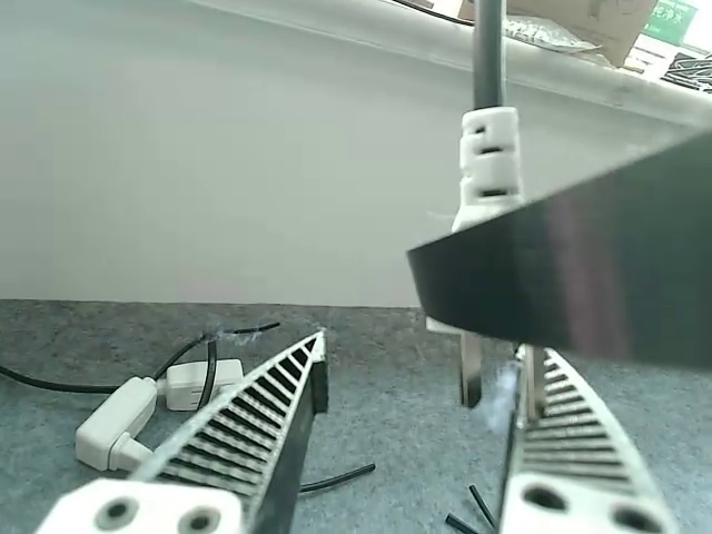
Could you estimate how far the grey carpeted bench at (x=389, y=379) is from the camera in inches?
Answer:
17.2 inches
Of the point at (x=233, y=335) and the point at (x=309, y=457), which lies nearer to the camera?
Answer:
the point at (x=309, y=457)
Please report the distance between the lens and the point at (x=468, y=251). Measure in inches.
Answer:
2.8 inches
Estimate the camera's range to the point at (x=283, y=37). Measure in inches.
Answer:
13.7 inches
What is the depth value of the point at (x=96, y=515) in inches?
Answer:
2.6 inches
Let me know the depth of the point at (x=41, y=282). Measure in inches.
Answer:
15.8 inches
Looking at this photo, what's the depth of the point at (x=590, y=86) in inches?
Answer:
16.7 inches
